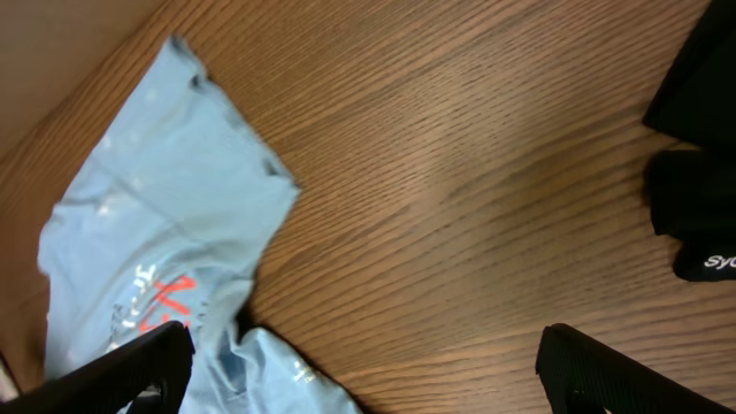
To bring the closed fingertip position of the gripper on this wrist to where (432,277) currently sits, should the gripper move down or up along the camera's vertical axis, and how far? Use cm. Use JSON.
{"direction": "down", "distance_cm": 2.2}

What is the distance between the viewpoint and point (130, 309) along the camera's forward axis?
42.8 centimetres

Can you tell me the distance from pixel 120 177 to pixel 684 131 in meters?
0.48

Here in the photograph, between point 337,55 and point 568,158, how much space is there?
181 mm

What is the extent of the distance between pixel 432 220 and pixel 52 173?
0.45 m

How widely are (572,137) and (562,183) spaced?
0.03 metres

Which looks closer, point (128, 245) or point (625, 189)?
point (625, 189)

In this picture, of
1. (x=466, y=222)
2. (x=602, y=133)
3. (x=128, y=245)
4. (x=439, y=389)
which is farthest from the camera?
(x=128, y=245)

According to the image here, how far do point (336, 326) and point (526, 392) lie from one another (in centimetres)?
16.2

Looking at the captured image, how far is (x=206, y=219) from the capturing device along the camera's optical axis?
1.185 ft

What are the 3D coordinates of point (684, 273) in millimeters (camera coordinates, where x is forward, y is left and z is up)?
(226, -195, -41)

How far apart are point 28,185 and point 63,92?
0.482ft

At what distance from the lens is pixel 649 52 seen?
0.22m

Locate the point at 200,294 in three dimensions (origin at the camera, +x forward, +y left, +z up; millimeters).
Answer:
(385, 170, -93)

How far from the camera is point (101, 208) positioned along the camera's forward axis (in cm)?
41.1

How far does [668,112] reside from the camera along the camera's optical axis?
8.59 inches

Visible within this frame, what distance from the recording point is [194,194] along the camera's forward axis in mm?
361

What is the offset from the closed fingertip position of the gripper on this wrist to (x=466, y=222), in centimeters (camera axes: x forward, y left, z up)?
(18.2, -7.5, 2.2)

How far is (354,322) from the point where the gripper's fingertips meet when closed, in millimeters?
242

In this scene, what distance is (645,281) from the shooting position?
0.798ft

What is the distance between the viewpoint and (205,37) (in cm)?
32.3

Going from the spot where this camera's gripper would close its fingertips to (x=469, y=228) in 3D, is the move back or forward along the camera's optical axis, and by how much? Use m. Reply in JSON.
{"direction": "forward", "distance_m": 0.182}

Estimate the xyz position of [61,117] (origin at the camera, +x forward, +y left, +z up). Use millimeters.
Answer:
(408, 335, 97)

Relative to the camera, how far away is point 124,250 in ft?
1.35

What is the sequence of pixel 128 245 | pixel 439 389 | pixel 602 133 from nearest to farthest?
pixel 602 133 < pixel 439 389 < pixel 128 245

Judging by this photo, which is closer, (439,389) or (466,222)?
(466,222)
